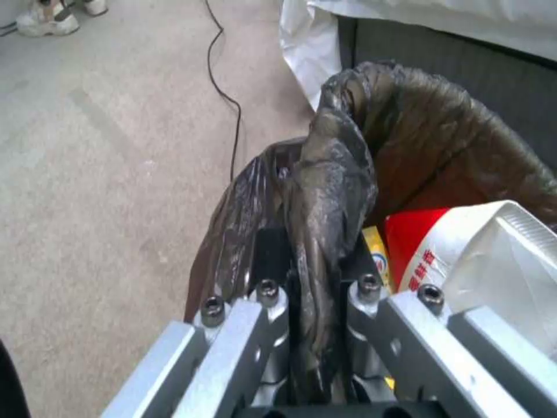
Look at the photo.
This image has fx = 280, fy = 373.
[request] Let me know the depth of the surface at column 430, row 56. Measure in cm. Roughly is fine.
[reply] about 76 cm
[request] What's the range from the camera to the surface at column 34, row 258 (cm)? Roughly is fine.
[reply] about 64 cm
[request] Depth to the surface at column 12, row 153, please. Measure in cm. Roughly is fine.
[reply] about 84 cm
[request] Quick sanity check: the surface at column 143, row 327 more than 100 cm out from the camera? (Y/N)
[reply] N
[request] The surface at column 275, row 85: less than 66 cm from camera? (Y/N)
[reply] N
